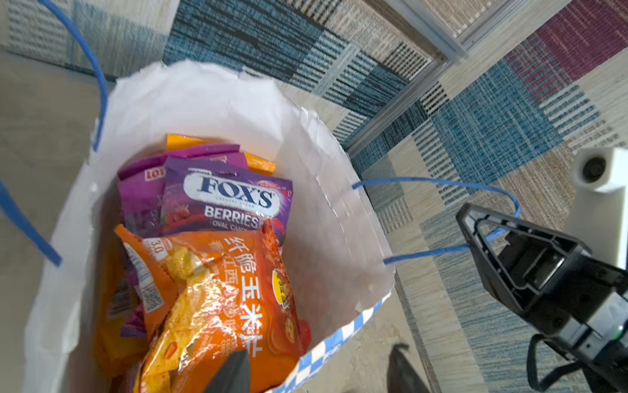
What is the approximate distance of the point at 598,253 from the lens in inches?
8.73

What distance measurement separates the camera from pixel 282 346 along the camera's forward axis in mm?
214

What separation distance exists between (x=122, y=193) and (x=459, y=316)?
0.692 meters

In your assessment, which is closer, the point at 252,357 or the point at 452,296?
the point at 252,357

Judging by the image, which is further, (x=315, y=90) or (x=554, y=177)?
(x=315, y=90)

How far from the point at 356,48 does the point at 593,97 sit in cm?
44.5

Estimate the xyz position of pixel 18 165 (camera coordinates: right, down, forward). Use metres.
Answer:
(-0.380, -0.037, 0.382)

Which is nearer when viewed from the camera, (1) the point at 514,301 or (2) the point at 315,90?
(1) the point at 514,301

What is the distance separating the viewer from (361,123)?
2.866ft

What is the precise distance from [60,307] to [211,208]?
13.8 centimetres

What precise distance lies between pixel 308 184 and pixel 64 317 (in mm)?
253

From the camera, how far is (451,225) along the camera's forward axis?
69.7 cm

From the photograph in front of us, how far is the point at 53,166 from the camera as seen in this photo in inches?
15.99

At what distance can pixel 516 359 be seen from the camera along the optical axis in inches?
22.69

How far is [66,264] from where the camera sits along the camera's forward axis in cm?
16.9

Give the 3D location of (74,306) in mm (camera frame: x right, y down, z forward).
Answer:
(-131, 56, 162)

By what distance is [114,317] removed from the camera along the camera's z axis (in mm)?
280
